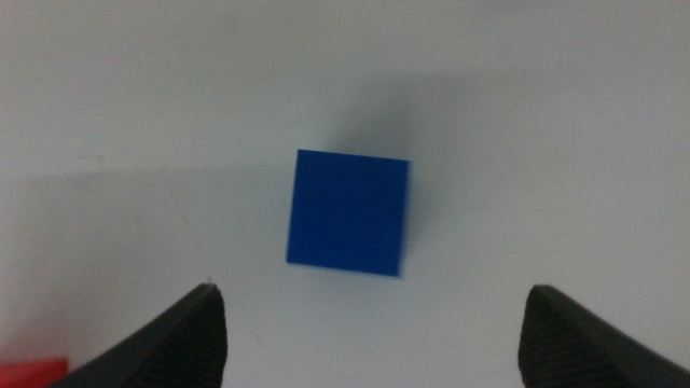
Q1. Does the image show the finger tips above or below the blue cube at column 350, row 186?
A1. below

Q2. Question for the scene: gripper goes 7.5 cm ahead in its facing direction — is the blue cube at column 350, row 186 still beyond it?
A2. yes

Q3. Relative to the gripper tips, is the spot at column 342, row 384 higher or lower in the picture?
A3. lower

